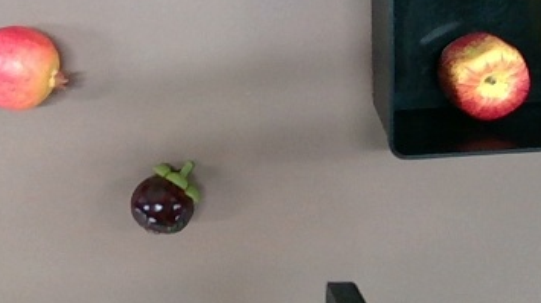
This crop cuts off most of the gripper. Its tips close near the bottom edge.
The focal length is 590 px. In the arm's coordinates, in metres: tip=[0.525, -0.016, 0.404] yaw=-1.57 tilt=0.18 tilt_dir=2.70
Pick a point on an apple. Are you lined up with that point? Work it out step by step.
Apple: at (483, 72)
Spot straight below the gripper: (214, 32)
Offset right in the image ≈ 0.230 m
Offset up in the image ≈ -0.023 m
Image right, in the arm's axes = (cos(yaw), sin(yaw)) = (cos(-1.57), sin(-1.57)) = (0.001, -1.000)
Image up, in the arm's axes = (-sin(yaw), cos(yaw)) = (1.000, 0.001)
Move = offset right * image right + offset up * image up = 0.230 * (0.001, -1.000) + (-0.023) * (1.000, 0.001) = (-0.023, -0.230) m
Goal = tip + move = (0.525, -0.016) + (-0.023, -0.230) = (0.502, -0.246) m
Distance to move = sqrt((-0.023)^2 + (-0.230)^2) = 0.231 m
Lined up (within 0.02 m)? 0.231 >= 0.02, so no
